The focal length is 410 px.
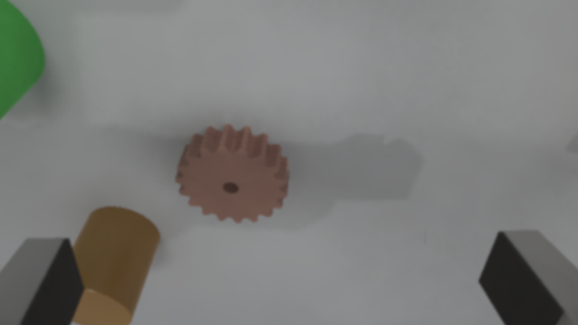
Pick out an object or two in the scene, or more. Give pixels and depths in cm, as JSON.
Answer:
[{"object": "gear", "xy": [237, 166], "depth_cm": 17.0}]

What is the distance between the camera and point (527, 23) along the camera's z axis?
0.136 m

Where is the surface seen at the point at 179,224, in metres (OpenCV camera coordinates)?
(-0.061, 0.034, 0.225)

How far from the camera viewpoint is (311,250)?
0.232m

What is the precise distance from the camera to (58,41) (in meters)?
0.148

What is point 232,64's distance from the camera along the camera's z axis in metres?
0.151

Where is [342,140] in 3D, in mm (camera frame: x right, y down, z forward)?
(22, -9, 175)

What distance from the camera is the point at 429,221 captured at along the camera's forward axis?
20.8 centimetres

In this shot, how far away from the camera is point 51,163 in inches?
7.75

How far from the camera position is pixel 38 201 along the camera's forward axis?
0.219 m

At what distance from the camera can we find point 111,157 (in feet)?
0.626
